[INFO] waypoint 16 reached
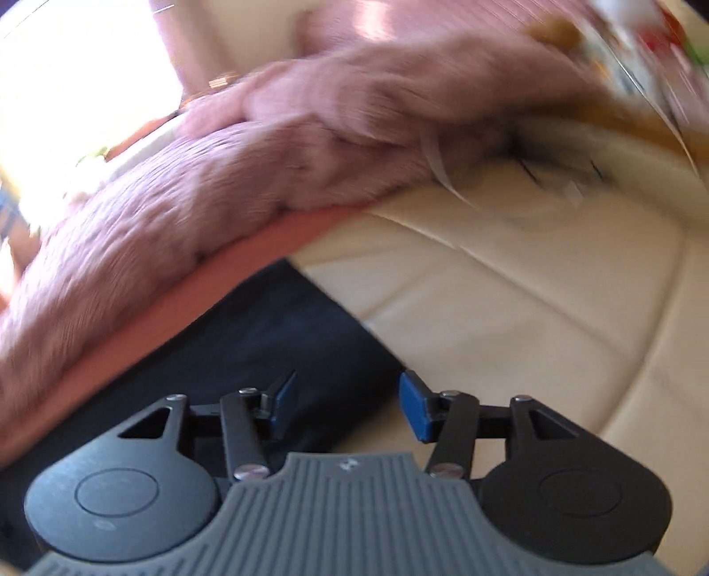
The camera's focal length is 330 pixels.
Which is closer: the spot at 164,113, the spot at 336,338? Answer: spot at 336,338
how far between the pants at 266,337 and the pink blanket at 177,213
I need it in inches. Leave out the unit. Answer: 9.0
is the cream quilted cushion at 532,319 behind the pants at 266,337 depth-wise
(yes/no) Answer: No.
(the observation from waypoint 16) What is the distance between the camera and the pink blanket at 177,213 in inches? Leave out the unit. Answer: 14.2
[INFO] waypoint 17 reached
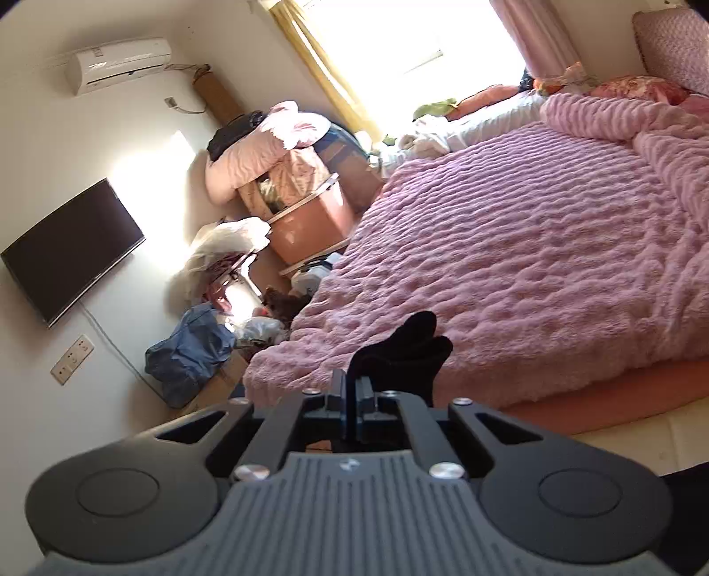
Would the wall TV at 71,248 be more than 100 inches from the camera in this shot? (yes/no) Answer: No.
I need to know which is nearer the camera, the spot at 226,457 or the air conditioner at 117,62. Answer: spot at 226,457
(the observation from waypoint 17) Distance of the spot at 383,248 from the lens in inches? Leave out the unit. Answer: 51.5
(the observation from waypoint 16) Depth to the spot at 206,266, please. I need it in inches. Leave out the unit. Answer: 15.2
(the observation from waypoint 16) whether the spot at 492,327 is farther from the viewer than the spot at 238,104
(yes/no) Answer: No.
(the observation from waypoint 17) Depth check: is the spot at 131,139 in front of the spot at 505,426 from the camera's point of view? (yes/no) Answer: No.
